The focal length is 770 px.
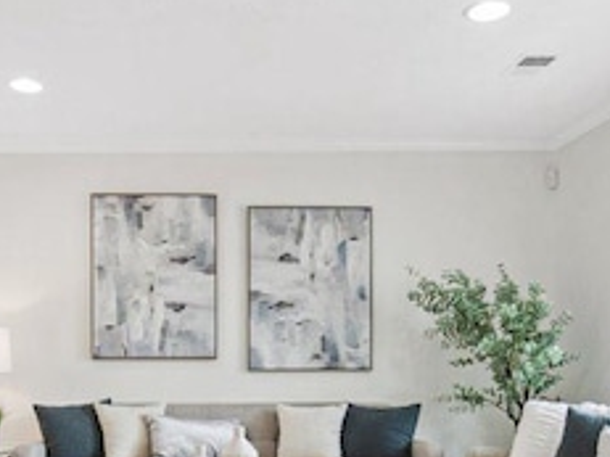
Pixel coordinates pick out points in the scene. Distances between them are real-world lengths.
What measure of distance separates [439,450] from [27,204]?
296 centimetres

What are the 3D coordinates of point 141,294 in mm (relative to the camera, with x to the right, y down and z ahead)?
(-1058, 430, 4862)

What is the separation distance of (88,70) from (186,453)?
211 cm

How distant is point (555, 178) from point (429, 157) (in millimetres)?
810

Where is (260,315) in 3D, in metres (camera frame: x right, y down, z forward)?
(-0.30, 0.57, 4.91)

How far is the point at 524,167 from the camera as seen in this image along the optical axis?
5.31m

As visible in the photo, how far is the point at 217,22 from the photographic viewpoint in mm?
3375

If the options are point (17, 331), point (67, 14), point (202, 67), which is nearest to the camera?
point (67, 14)

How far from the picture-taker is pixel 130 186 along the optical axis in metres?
4.99

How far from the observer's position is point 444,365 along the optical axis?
5.02 meters

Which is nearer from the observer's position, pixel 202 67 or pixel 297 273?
pixel 202 67

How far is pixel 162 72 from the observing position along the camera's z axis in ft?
12.9

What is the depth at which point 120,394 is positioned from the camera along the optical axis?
15.6 ft

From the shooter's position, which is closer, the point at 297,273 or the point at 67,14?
the point at 67,14

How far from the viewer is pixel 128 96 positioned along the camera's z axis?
4.26 m

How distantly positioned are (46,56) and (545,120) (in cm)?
289

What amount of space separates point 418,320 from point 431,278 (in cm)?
29

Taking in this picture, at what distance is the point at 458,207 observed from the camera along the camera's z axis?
521 cm

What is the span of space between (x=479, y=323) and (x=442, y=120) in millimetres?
1232

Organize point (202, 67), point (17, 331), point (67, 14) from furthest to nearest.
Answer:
point (17, 331), point (202, 67), point (67, 14)

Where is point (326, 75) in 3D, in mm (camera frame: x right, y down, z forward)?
(84, -730, 4032)

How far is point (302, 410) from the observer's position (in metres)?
4.53

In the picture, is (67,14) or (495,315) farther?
(495,315)
